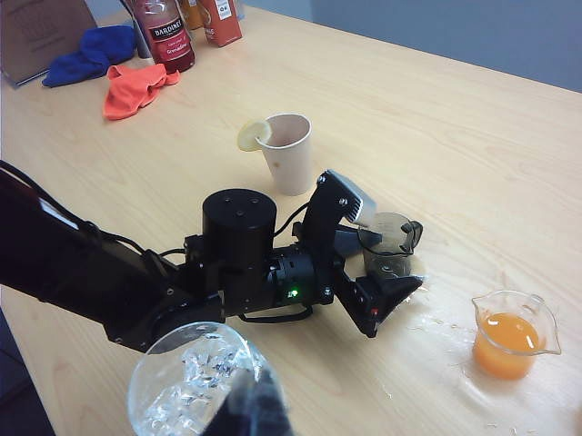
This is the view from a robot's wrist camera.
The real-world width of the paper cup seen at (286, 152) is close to 6.1 cm.
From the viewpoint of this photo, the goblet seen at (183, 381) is 22.6 cm away.
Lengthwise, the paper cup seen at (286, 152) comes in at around 10.8 cm.
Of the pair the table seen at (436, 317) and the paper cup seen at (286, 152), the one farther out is the paper cup.
